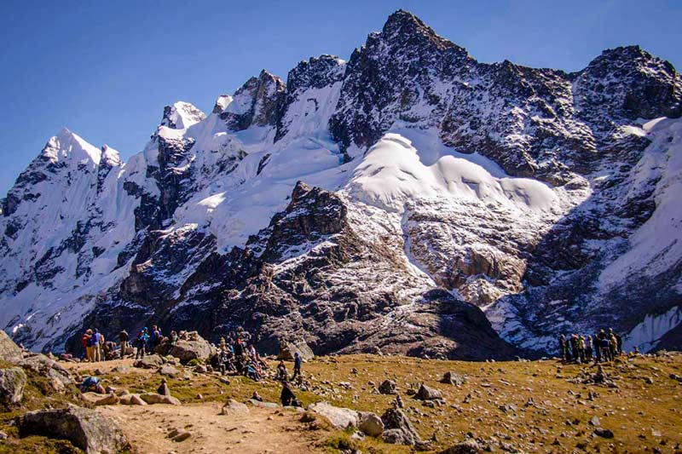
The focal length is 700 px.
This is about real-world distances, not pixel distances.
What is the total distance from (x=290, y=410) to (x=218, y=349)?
19708 mm

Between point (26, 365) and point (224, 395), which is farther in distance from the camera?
point (224, 395)

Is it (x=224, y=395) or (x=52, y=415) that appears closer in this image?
(x=52, y=415)

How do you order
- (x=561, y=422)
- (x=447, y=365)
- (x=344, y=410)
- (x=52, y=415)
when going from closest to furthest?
1. (x=52, y=415)
2. (x=344, y=410)
3. (x=561, y=422)
4. (x=447, y=365)

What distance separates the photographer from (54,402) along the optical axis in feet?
81.5

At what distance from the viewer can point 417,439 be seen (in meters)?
29.5

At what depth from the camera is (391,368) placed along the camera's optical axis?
57000 mm

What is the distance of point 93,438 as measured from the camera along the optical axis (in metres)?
22.5

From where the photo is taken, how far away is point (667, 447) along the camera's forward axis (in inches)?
1416

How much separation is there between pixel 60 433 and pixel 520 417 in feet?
91.9

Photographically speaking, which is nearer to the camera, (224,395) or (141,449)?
(141,449)

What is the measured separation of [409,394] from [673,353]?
28.5 m

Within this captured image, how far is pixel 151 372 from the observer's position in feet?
124

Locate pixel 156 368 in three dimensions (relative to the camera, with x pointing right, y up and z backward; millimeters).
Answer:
(-10412, -7983, -39625)

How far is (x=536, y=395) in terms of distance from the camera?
4847 cm

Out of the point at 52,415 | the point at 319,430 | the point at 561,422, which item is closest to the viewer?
the point at 52,415

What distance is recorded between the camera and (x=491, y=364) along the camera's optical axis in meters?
64.6

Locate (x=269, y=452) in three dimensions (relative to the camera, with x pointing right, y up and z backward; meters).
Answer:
(-2.48, -7.87, -24.47)

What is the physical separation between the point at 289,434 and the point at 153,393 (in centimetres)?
927

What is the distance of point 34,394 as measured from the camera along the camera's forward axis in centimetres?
2484

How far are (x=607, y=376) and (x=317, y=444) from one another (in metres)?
33.8

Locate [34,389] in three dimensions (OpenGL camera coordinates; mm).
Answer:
(-10949, -5817, -25094)

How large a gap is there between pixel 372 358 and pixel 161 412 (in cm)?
3697
